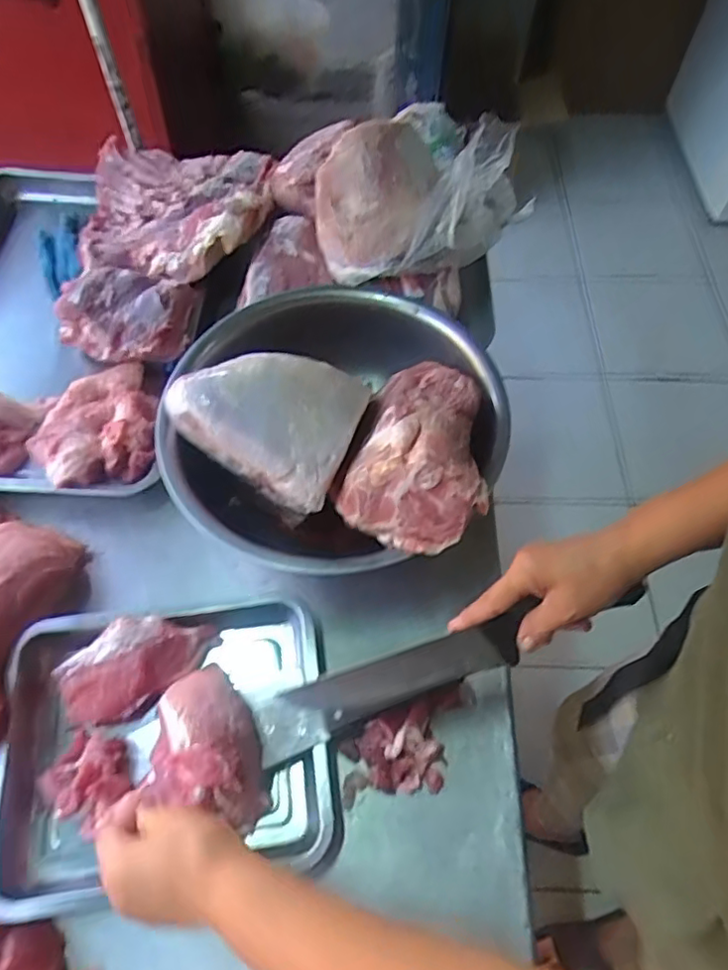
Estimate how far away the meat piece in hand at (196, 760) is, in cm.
57.6
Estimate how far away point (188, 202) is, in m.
0.866
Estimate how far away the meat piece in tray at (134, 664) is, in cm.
62.8
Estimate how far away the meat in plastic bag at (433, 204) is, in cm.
81.2
